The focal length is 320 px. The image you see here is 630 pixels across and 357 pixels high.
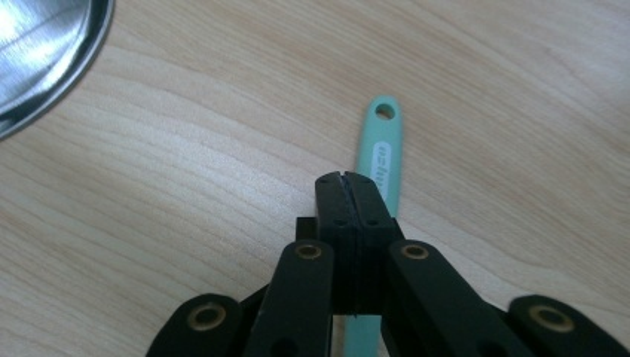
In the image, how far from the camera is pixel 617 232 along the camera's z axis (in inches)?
5.05

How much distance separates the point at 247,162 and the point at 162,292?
56mm

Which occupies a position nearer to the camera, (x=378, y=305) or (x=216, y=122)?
(x=378, y=305)

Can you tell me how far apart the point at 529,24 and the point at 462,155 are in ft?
0.26

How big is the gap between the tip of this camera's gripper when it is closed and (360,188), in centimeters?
2.1

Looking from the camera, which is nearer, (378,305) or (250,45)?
(378,305)

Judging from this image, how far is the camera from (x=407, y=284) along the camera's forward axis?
6.1 cm

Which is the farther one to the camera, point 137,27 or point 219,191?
point 137,27

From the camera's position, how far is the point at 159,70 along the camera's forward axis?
0.461 ft

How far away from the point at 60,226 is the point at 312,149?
0.329 feet

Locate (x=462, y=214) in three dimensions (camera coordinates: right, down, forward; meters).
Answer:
(0.059, 0.015, 0.128)

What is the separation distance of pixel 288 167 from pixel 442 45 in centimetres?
9.2

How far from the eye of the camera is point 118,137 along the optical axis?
0.13m

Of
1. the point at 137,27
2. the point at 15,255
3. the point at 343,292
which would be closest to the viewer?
the point at 343,292

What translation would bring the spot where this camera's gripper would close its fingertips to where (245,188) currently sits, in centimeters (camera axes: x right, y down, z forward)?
(-3.6, -0.3, 1.5)

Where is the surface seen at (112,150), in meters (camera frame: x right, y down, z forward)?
(-0.081, -0.011, 0.129)

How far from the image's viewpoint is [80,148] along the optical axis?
129mm

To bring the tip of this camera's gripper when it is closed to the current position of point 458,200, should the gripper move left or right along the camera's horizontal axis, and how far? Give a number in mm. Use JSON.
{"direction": "right", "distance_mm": 49}

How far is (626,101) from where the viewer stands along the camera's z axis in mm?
145

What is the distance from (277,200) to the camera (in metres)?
0.13

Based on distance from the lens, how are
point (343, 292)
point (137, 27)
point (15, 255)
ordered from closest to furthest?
point (343, 292) → point (15, 255) → point (137, 27)

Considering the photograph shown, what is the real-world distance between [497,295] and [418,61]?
0.337 feet

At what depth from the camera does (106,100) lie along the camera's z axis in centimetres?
13.6

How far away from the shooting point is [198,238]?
0.12m

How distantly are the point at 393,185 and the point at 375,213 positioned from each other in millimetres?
47

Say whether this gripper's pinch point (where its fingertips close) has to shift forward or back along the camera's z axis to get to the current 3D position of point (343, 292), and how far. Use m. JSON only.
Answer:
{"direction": "back", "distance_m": 0.035}

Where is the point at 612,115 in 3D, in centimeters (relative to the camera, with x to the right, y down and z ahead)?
(13.3, -2.8, 14.3)
